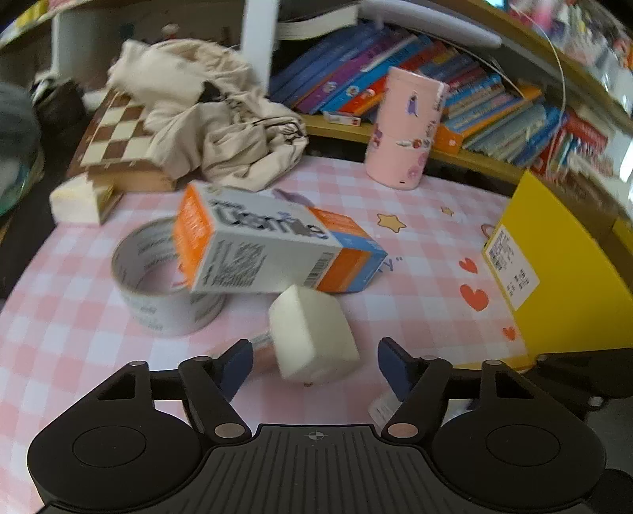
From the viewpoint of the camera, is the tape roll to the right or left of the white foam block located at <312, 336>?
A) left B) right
A
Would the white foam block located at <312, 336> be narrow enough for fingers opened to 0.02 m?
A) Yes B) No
B
